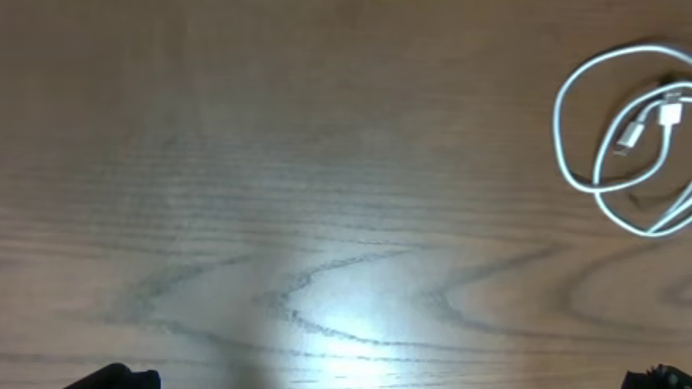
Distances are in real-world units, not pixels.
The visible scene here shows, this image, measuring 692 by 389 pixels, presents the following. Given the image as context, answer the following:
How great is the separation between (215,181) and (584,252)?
26.0 cm

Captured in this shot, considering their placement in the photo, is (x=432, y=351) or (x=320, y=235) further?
(x=432, y=351)

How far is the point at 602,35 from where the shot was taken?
1.039 feet

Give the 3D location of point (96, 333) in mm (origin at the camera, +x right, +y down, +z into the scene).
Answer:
(-162, 91, 345)

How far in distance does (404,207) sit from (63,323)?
0.762 feet

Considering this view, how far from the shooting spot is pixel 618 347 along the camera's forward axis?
38.3cm

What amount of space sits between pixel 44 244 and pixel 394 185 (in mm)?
218

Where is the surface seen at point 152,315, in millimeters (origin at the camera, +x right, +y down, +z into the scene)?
(-126, 80, 345)

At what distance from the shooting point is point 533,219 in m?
0.35

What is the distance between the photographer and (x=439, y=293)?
358 mm

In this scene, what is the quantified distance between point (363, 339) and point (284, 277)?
0.241ft

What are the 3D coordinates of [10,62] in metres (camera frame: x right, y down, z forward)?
(-0.182, -0.072, 0.298)

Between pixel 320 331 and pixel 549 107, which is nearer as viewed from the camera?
pixel 549 107

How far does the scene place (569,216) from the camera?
1.144 feet

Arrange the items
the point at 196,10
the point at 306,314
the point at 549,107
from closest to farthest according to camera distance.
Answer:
the point at 196,10 → the point at 549,107 → the point at 306,314

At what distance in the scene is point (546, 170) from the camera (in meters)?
0.34

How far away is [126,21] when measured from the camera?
29.7 cm

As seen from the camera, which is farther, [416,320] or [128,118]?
[416,320]

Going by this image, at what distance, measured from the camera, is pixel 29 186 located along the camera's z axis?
31.7 centimetres

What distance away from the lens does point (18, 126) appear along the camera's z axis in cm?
30.7

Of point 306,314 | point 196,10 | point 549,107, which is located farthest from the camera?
point 306,314

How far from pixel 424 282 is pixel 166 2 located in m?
0.23

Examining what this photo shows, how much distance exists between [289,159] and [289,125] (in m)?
0.02
